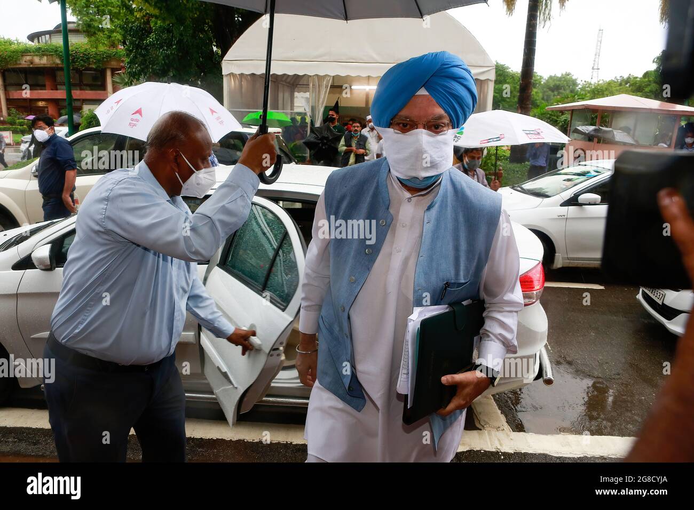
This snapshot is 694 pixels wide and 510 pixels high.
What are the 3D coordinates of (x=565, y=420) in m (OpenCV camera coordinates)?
(1.61, 1.22, 3.80)

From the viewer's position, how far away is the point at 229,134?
8.11 meters

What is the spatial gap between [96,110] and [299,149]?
553cm

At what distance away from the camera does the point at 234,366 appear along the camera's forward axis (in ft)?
8.74

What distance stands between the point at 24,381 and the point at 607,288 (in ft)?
21.6

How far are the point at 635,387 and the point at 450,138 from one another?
3514mm

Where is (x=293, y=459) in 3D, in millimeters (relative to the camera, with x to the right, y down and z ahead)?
(-331, 1275, 3217)

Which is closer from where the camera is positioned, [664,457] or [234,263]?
[664,457]

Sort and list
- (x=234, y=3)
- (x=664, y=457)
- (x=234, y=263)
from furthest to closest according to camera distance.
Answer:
(x=234, y=263) > (x=234, y=3) > (x=664, y=457)

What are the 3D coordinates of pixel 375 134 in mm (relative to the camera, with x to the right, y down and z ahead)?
(552, -2379, 10164)

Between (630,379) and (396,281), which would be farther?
(630,379)

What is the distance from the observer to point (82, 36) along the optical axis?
154 feet

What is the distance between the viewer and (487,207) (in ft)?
5.57

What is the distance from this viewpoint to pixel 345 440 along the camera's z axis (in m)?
1.76

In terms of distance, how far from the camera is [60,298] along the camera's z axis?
6.23 ft

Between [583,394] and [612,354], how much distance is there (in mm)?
894

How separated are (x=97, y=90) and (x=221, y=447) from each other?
1760 inches

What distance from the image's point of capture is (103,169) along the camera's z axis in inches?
301

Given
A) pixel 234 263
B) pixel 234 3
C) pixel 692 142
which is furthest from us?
pixel 692 142

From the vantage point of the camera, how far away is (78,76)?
40375 mm

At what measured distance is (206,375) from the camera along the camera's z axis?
2.81 meters

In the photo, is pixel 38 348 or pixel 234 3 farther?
pixel 38 348

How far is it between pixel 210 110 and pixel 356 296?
374 cm
